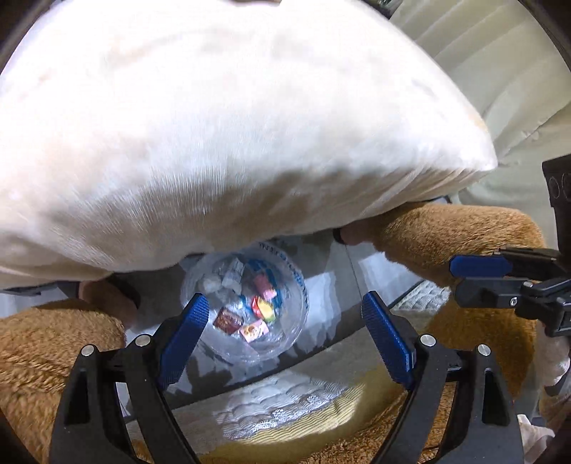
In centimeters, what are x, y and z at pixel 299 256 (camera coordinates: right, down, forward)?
(3.6, 5.0, 62.5)

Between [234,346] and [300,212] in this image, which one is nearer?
[300,212]

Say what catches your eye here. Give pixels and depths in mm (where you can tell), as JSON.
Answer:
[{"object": "clear plastic-lined bin", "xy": [246, 303]}, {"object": "yellow-edged embroidered cushion", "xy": [278, 403], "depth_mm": 295}, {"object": "cream belly", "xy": [214, 125], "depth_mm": 110}]

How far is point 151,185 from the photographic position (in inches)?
3.99

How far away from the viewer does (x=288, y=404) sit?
288 millimetres

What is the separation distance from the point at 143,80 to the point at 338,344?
571mm

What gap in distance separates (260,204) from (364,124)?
11.1 centimetres

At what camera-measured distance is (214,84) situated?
109mm

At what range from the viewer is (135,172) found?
93 mm

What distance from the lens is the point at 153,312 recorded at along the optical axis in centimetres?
43.7

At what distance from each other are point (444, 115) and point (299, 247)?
49.5cm

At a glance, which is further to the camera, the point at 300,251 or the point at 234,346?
the point at 300,251

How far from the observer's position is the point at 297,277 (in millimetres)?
448

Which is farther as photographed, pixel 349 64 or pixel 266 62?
pixel 349 64

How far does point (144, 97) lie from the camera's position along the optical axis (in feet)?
0.29

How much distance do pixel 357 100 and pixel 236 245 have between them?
19.0 cm

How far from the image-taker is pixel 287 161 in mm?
136

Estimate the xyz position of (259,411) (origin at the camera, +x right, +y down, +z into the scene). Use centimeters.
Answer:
(-4.4, 28.1, 27.5)
